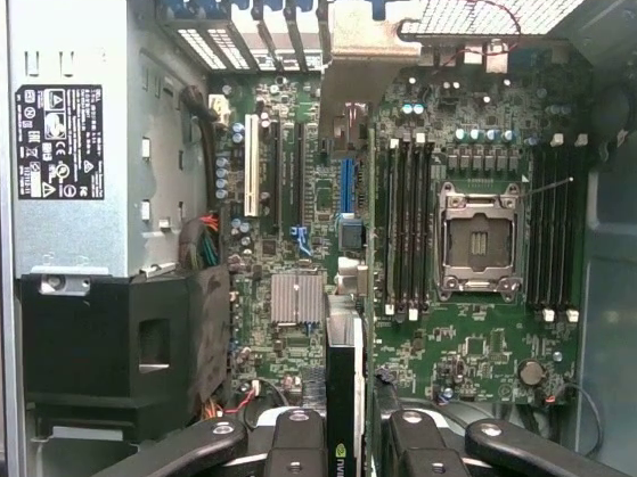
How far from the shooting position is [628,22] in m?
0.273

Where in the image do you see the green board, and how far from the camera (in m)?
[476, 339], 0.392 m

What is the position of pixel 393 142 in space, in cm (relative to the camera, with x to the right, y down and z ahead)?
(6.2, -7.8, 36.8)

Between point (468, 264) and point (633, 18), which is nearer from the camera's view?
point (633, 18)

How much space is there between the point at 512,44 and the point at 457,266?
0.609 feet

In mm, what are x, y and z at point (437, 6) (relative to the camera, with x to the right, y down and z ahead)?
(79, -156, 298)

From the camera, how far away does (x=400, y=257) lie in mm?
388

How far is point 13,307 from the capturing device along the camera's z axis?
0.259 metres

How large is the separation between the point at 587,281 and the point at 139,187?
36.0 centimetres

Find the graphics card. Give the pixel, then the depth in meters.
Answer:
(345,416), 0.121 meters

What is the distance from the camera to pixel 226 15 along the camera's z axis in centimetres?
28.2

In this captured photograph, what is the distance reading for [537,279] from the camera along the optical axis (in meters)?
0.384

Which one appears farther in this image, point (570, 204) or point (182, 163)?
point (570, 204)

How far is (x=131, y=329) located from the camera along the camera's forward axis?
0.843 feet

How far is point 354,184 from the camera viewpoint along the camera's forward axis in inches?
15.29

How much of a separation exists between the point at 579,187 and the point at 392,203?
0.527 ft

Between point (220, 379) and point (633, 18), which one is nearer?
point (633, 18)

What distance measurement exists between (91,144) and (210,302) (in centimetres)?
13.3

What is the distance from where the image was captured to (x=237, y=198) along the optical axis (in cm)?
39.7
